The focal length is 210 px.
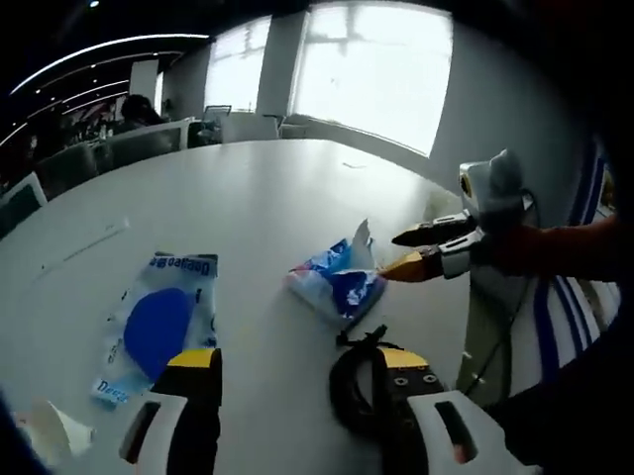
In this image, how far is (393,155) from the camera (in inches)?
73.34

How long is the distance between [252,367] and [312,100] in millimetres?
2853

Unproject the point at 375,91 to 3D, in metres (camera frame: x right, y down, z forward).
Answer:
(0.707, -1.688, 1.643)

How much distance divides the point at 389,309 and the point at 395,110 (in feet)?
7.162

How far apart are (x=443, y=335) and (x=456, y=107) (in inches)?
79.44

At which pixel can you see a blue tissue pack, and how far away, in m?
(335, 285), 0.237 m

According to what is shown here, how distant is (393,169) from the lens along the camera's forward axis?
87.7 centimetres

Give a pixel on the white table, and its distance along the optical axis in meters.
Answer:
[248, 188], 0.478 meters

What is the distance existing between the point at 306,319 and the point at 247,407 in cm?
12.0

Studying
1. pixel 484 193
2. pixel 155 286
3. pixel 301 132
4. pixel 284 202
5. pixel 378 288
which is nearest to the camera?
pixel 484 193

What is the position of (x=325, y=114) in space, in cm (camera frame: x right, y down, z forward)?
(20.6, -168.7, 216.4)

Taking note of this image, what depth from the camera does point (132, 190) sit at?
0.442 meters

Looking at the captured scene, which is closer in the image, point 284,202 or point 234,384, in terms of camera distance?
point 234,384

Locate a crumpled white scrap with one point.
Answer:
(50, 432)

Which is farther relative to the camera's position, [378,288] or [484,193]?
[378,288]

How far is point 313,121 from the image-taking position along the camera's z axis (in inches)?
88.63

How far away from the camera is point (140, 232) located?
307 millimetres

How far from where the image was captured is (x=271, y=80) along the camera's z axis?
2254mm

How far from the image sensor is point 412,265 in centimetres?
19.7

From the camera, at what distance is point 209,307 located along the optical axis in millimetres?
216
